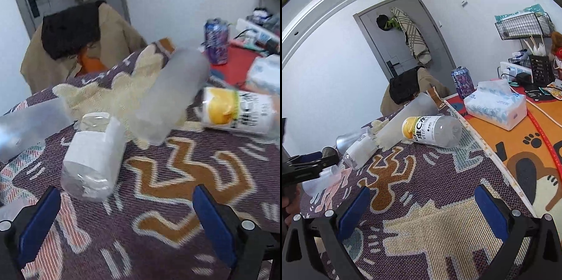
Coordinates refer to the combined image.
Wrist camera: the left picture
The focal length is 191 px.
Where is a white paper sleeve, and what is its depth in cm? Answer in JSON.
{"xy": [93, 159], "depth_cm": 20.3}
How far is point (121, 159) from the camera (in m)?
0.271
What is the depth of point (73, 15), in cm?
70.4
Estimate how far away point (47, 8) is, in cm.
114.4
